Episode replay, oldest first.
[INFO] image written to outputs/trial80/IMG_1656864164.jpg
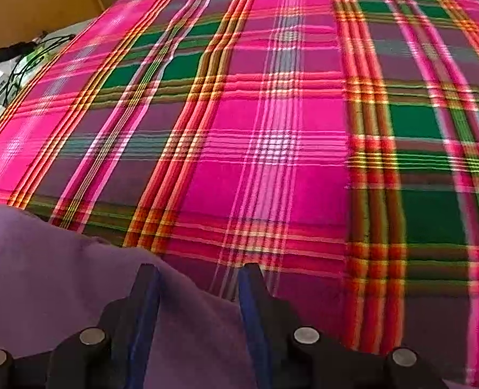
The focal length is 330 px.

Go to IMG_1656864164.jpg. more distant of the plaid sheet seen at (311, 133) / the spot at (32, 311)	The plaid sheet seen at (311, 133).
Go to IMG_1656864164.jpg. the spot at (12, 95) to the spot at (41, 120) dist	52.1 centimetres.
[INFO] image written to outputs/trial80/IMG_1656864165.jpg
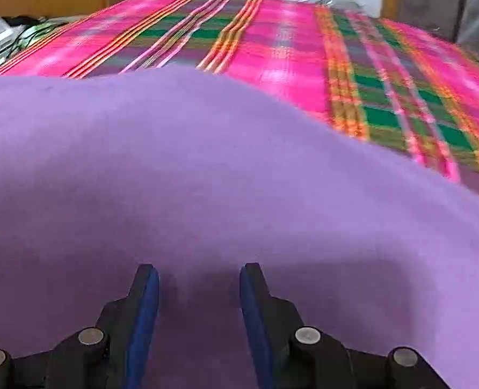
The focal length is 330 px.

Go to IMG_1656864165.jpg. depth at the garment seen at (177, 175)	16.8 centimetres.
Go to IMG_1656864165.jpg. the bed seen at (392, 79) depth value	33.1 centimetres.
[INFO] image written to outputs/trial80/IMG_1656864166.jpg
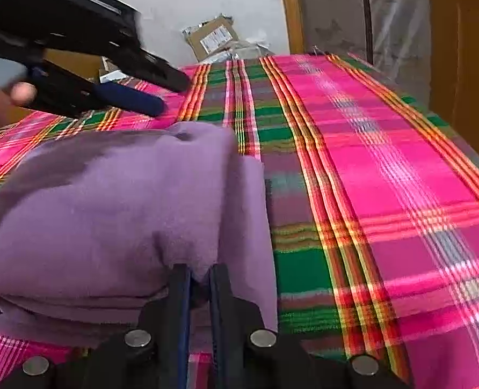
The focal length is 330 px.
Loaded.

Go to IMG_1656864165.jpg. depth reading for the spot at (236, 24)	43.5 centimetres.
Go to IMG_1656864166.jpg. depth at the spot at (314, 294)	17.7 centimetres.
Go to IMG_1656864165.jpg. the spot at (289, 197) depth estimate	16.3 centimetres.
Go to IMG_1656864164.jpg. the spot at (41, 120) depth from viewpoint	31.1 centimetres.
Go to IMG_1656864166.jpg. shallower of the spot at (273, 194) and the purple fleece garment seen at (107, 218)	The purple fleece garment seen at (107, 218).
